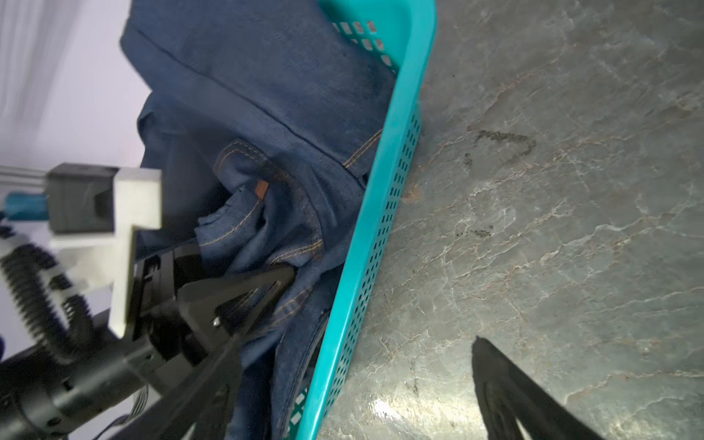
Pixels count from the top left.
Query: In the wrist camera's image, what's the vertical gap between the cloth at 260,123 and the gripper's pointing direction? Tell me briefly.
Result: Jog 0.060 m up.
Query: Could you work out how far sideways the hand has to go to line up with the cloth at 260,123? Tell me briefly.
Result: For the cloth at 260,123: 0.069 m left.
